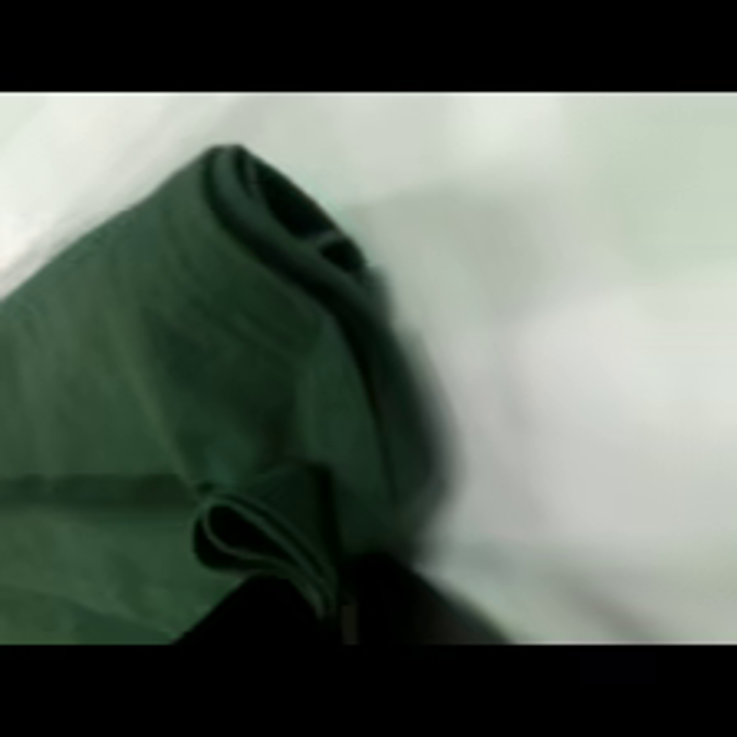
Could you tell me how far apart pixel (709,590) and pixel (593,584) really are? about 0.8 inches
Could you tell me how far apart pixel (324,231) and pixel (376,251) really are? about 0.4 inches
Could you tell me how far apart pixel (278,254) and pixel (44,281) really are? about 3.6 inches
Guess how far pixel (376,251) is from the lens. about 5.4 inches
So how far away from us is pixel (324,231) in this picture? about 5.5 inches
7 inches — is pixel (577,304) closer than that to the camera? yep
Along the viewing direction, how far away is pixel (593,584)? about 5.4 inches
